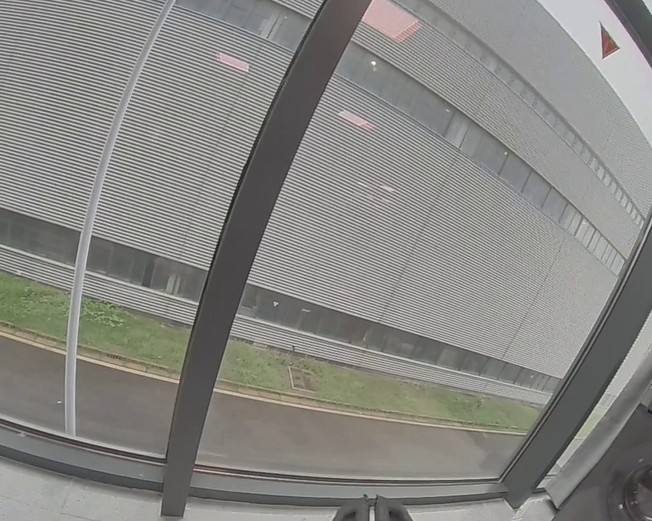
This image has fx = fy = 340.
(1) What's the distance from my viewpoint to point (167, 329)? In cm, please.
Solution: roughly 79.2 cm
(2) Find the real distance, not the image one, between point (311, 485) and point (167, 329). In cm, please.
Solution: roughly 70.6 cm
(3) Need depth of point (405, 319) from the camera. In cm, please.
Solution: roughly 95.6 cm
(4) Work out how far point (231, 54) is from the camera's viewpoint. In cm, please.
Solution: roughly 67.5 cm
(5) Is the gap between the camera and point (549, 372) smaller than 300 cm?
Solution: yes
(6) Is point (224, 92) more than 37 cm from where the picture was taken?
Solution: yes
